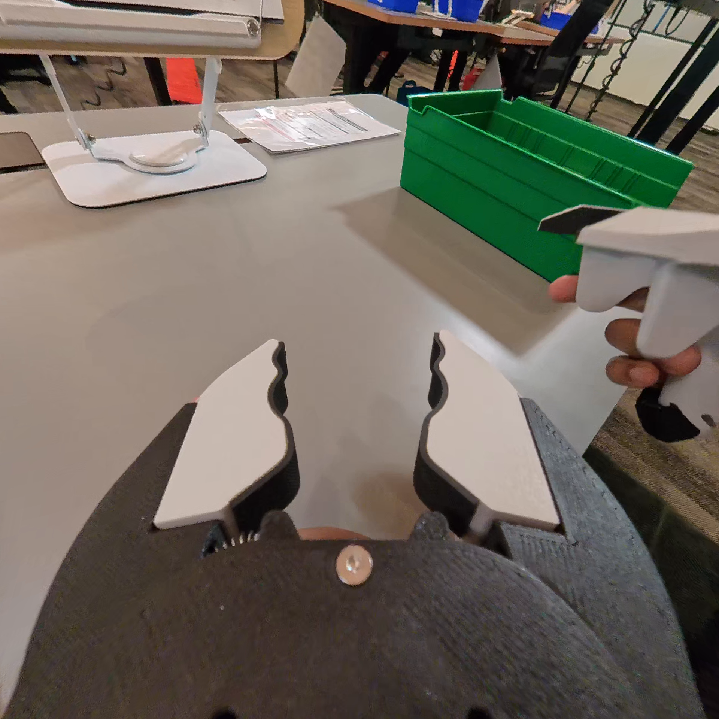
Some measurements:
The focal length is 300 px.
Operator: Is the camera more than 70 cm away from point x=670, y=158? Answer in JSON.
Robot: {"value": false}
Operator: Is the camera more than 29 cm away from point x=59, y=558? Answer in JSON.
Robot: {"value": false}
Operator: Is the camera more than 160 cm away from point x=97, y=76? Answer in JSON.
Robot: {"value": true}
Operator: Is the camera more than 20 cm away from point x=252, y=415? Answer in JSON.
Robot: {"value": false}
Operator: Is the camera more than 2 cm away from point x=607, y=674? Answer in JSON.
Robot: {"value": true}
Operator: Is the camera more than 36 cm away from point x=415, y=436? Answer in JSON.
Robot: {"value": false}
